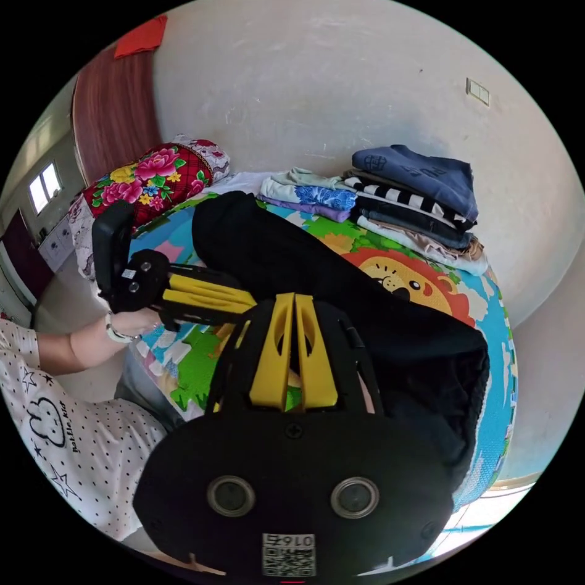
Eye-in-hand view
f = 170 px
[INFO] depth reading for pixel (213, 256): 52.1cm
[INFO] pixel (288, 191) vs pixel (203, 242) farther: pixel (288, 191)
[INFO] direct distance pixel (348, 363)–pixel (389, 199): 65.0cm
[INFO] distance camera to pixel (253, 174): 109.2cm
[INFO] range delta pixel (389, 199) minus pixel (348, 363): 43.9cm
